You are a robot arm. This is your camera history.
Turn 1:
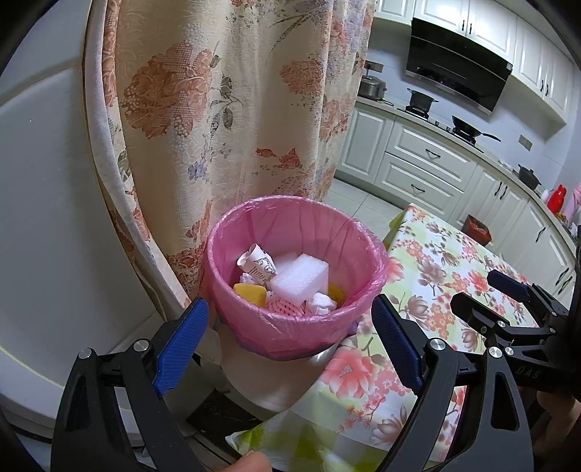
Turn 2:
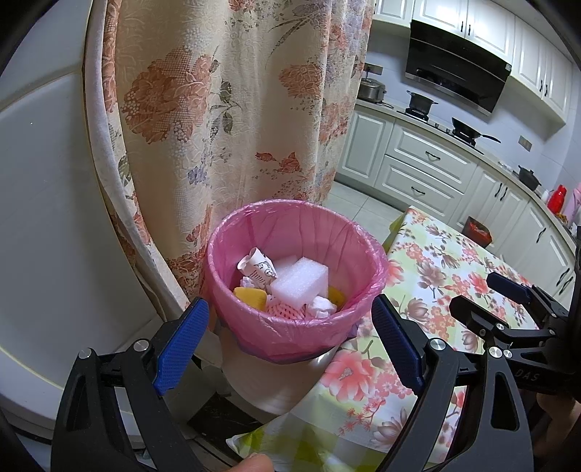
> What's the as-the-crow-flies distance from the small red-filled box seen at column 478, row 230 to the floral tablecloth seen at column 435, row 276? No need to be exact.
1430 millimetres.
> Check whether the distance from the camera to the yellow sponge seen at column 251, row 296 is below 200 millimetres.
No.
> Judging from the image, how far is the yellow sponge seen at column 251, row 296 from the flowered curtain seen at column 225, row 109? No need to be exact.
273 millimetres.
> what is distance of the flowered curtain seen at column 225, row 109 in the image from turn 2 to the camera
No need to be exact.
249 millimetres.
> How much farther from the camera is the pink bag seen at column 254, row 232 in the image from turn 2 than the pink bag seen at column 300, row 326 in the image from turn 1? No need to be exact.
183 millimetres.
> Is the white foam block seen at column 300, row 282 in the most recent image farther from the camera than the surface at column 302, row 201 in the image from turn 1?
No.
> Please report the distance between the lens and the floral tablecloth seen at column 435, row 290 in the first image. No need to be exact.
368 millimetres.
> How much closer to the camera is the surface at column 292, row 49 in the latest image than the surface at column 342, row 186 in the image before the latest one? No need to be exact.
1684 millimetres.
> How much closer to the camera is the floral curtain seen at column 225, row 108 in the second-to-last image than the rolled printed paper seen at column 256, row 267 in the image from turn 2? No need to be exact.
125 millimetres.
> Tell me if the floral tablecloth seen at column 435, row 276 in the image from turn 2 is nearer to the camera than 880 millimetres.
Yes.
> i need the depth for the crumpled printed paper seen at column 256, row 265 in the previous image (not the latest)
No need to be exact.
373 millimetres.
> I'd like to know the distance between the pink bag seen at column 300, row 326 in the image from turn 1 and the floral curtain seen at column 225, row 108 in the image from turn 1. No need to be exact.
279 millimetres.
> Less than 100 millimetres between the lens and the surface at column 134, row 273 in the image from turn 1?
No.
